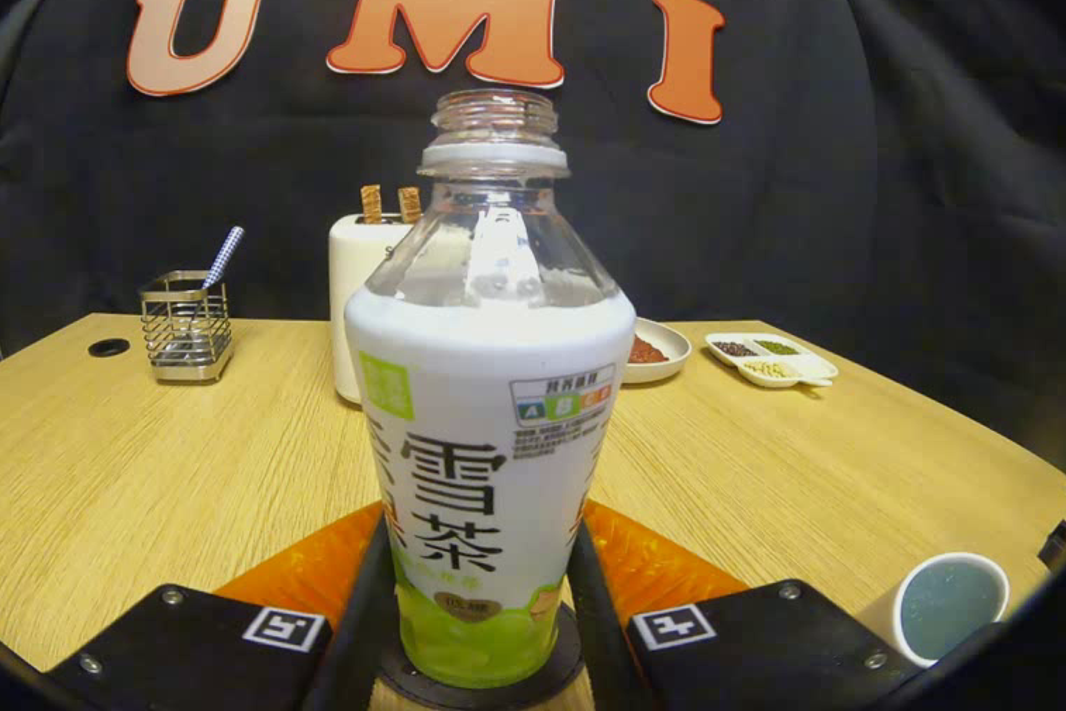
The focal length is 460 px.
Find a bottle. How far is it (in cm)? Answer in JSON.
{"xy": [493, 313], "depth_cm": 7.6}
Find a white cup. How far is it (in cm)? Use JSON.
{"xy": [362, 242], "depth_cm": 31.4}
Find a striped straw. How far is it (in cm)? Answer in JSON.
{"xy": [211, 278], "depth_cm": 40.5}
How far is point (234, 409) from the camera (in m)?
0.328
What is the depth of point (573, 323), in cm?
7.7
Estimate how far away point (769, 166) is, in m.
0.736
